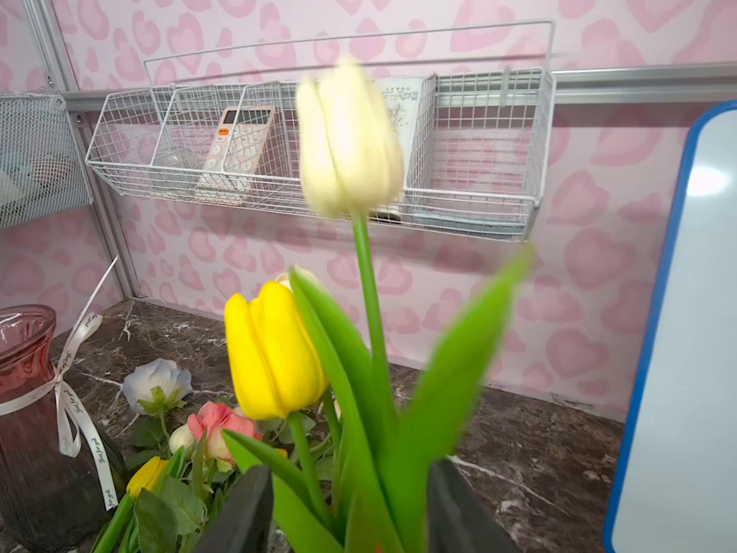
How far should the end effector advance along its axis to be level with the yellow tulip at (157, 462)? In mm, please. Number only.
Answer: 217
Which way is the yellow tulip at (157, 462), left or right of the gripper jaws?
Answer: left
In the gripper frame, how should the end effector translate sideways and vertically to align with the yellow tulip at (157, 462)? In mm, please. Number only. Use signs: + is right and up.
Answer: (-217, -271)
